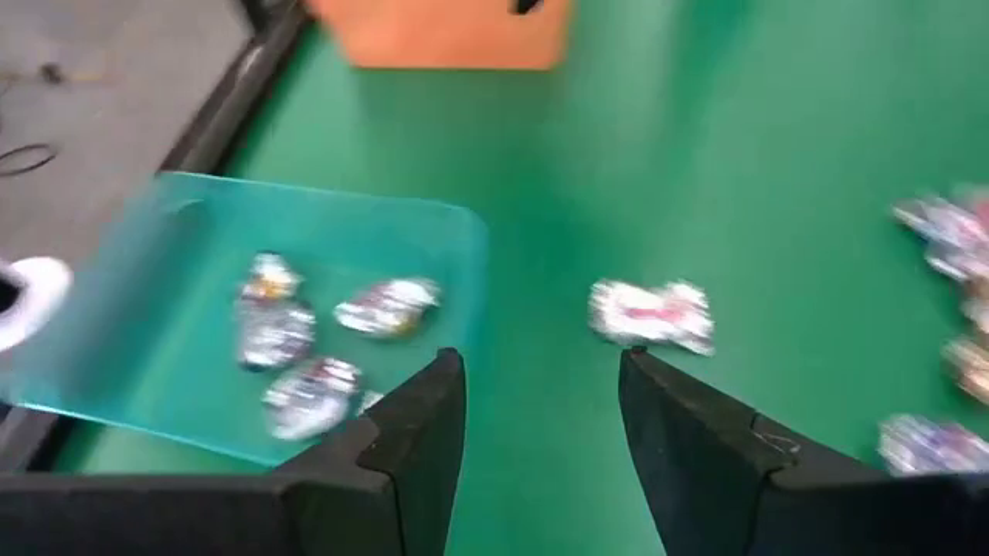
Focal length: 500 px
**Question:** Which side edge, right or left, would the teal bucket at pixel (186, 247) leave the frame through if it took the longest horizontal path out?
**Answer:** Right

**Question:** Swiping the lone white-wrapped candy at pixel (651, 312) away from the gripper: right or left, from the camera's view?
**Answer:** Right

